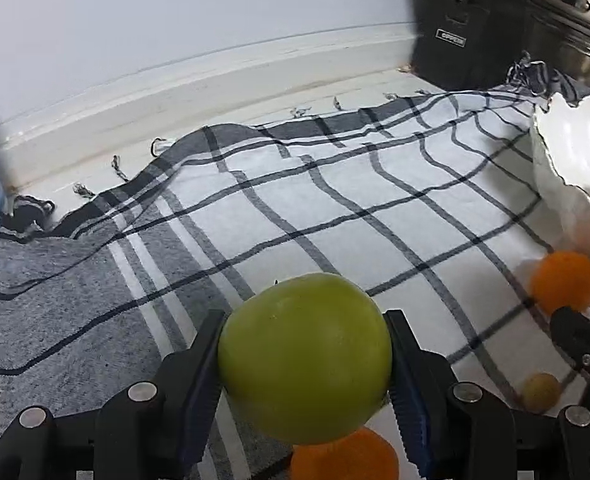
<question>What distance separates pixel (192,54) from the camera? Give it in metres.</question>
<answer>0.339</answer>
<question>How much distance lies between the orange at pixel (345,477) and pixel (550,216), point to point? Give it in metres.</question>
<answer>0.278</answer>
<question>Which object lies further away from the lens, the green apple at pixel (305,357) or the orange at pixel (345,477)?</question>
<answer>orange</answer>
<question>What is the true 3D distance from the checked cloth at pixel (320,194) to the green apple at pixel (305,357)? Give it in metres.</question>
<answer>0.216</answer>
